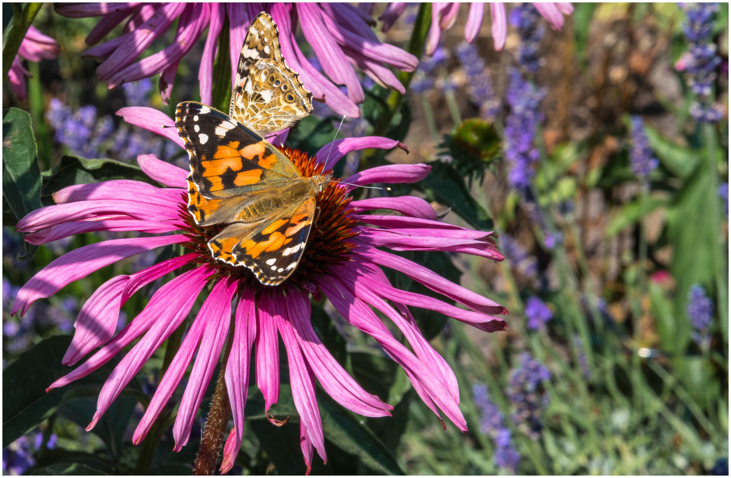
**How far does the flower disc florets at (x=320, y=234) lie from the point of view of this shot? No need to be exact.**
8 inches.

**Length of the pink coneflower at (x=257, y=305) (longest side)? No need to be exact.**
4 inches.

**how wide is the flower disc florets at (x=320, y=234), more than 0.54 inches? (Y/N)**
Y.

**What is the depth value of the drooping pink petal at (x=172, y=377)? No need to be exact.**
7 inches.

